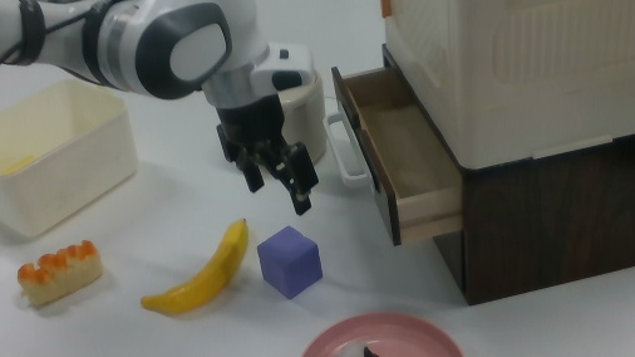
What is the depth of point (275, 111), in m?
0.875
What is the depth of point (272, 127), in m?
0.876
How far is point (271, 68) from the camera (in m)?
0.826
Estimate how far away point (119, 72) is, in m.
0.746
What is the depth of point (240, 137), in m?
0.875
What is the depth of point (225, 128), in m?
0.883
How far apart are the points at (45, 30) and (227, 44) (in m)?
0.180
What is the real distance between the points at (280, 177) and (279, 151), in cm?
3.4
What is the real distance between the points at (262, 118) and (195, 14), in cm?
16.6
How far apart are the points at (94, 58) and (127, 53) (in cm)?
5.6
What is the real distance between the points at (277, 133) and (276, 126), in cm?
1.0
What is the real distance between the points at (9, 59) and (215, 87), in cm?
21.2
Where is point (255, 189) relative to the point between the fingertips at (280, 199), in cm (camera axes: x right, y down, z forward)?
-3.4, -1.1, 2.6
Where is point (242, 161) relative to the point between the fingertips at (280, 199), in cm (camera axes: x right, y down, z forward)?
-4.6, -4.9, -2.5
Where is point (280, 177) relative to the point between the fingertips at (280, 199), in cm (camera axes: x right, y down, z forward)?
0.3, -3.1, -7.0
